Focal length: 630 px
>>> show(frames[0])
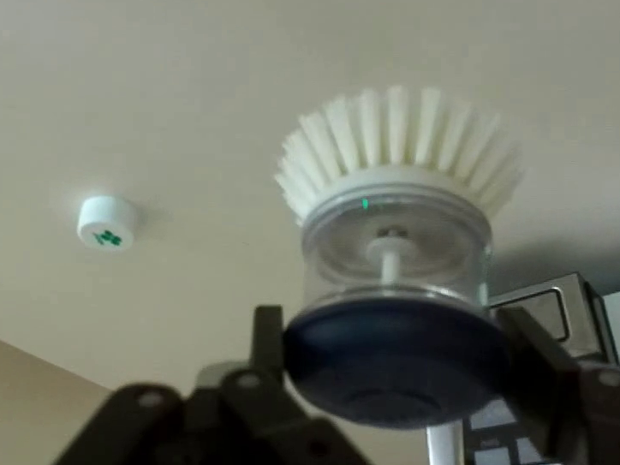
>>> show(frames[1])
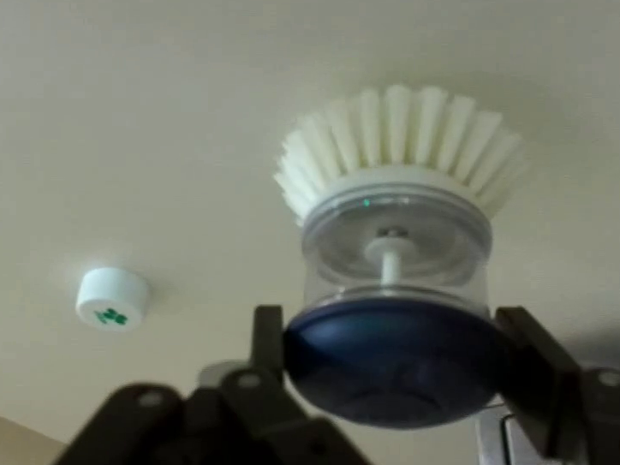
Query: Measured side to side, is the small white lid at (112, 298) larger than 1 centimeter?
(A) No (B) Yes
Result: B
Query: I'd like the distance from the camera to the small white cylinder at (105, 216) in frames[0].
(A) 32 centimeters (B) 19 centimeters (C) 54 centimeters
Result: A
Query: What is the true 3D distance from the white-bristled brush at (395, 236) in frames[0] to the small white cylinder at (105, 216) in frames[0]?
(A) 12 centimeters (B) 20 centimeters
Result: B
